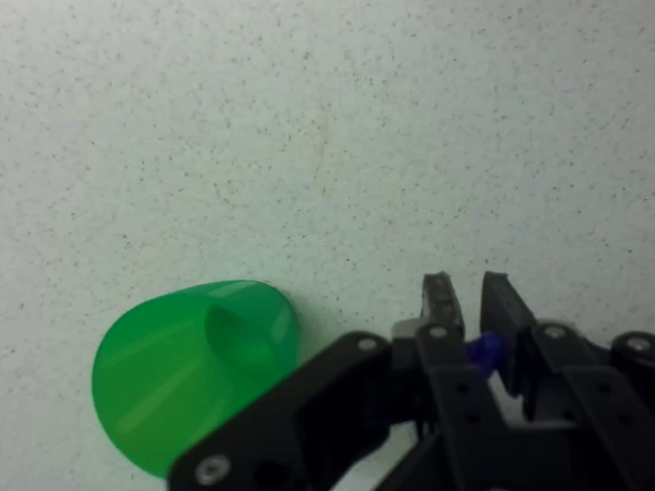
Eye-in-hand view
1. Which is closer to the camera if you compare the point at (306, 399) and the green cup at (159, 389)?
the point at (306, 399)
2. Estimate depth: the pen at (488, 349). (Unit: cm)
~14.5 cm
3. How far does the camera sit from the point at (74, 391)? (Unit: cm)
~30.2 cm
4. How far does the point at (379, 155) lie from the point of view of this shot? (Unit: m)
~0.252 m
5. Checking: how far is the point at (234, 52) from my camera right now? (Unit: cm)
~25.5 cm
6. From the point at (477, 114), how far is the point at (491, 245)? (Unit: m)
~0.066 m
